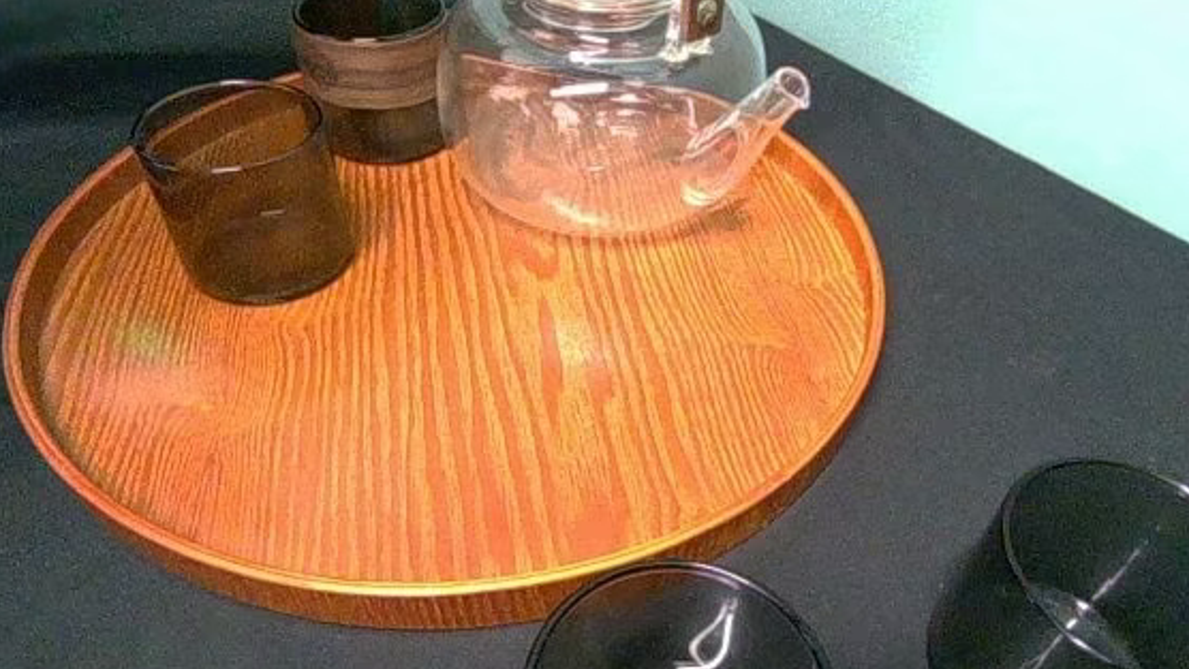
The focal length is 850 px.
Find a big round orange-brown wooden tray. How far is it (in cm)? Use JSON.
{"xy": [510, 413], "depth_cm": 29.5}
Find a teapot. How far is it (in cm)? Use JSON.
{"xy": [610, 103], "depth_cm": 31.9}
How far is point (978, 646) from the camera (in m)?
0.216
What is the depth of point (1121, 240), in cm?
38.7
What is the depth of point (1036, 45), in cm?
41.3
